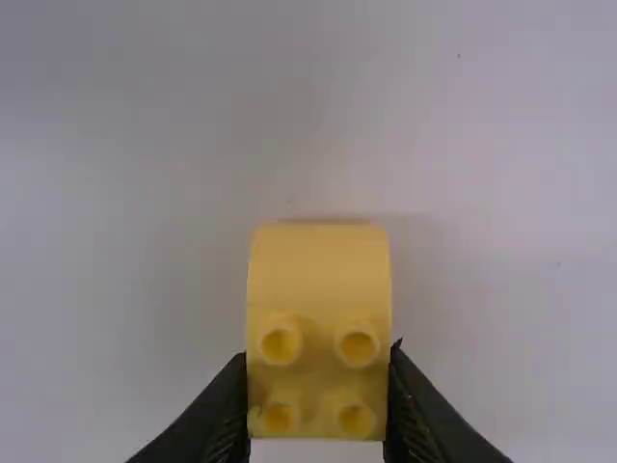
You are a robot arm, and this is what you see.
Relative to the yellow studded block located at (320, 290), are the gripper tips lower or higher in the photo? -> lower
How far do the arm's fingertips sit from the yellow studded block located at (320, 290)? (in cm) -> 2.5
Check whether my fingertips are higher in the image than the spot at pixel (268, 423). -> yes
